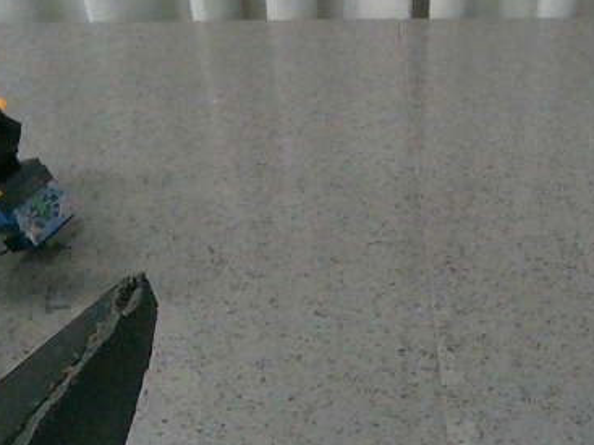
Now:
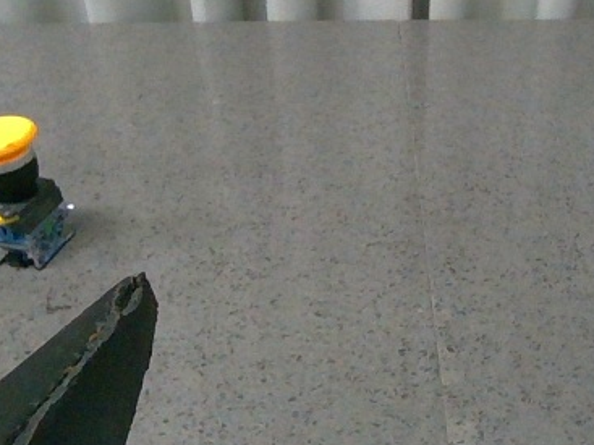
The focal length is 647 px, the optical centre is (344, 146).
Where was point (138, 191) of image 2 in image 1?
[137, 190]
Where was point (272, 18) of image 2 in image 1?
[272, 17]
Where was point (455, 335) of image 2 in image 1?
[455, 335]
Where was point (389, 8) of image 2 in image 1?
[389, 7]
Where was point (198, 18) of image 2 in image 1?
[197, 17]
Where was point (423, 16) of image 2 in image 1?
[423, 15]
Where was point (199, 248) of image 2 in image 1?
[199, 247]
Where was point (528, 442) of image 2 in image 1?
[528, 442]
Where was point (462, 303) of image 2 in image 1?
[462, 302]
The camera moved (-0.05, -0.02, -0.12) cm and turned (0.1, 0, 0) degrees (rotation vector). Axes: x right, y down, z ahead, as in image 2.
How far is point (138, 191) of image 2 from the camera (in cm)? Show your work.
In image 1: (137, 190)
Lens distortion: small
Without the rotation = (137, 190) rotated by (-0.1, 0, 0) degrees = (137, 191)
Shift in x = 137 - 138 = -1 px, too small to triangulate
Depth by eye: about 41.1 cm
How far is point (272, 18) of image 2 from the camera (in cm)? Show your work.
In image 1: (272, 17)
Lens distortion: small
Without the rotation = (272, 17) rotated by (-0.1, 0, 0) degrees = (272, 18)
Shift in x = 272 - 272 = 0 px, too small to triangulate
Depth by eye: about 71.3 cm
